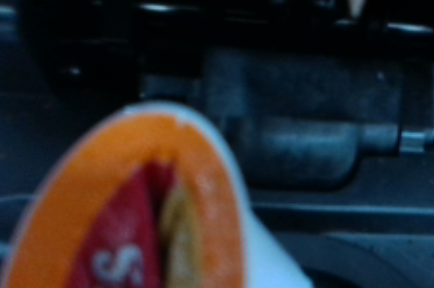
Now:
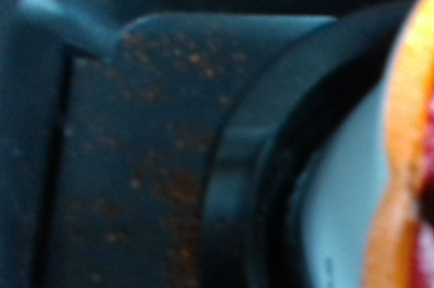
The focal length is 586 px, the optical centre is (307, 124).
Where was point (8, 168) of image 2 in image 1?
out of view
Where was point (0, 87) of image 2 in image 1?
out of view
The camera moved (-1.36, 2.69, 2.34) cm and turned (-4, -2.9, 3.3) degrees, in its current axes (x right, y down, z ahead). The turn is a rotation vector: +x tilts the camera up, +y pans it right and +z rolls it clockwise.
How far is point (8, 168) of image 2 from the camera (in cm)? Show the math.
Same point in image 1: out of view, so can't triangulate
Estimated depth ≈ 6.5 cm
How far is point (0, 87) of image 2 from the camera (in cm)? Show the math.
Same point in image 1: out of view, so can't triangulate
Estimated depth ≈ 6.6 cm
